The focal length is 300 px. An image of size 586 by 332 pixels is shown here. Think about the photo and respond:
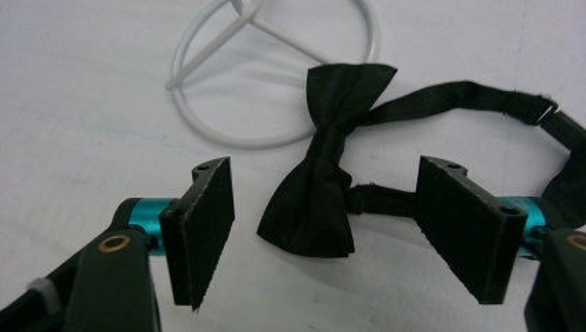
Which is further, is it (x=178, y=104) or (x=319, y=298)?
(x=178, y=104)

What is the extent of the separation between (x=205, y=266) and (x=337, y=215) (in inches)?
2.74

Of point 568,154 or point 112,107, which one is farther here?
point 112,107

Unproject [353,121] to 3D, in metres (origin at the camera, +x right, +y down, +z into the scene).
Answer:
(0.030, -0.022, 0.147)

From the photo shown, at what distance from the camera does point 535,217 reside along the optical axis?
0.236 ft

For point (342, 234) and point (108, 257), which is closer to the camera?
point (108, 257)

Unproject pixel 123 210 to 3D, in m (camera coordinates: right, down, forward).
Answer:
(-0.043, 0.012, 0.076)

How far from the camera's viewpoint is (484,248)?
7.0 centimetres

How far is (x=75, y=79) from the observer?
0.232 m

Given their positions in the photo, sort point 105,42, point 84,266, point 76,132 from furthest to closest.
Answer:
point 105,42 → point 76,132 → point 84,266

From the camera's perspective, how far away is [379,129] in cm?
15.8

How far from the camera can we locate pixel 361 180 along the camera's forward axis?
0.494 ft

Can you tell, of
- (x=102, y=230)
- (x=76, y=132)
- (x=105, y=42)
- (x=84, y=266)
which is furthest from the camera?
(x=105, y=42)

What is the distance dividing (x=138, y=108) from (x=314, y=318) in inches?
6.80

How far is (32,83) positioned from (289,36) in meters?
0.218

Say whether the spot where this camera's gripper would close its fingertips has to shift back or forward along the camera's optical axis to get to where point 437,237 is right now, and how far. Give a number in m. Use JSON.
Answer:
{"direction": "back", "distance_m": 0.022}

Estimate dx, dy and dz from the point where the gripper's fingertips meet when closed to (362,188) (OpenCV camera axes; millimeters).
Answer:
(23, 4, 25)

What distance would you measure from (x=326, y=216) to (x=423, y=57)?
0.351ft

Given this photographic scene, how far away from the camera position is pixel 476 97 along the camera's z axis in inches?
5.74

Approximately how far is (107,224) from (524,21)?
0.857 ft

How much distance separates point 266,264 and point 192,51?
0.155 meters

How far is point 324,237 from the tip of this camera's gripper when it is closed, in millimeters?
34

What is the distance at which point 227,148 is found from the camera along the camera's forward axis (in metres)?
0.177

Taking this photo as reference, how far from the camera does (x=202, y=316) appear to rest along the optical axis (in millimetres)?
145

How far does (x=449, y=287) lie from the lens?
4.92 inches

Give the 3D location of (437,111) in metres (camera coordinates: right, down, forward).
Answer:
(0.072, -0.027, 0.150)

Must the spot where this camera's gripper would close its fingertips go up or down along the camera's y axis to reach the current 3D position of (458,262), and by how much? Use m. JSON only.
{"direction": "down", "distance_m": 0.019}
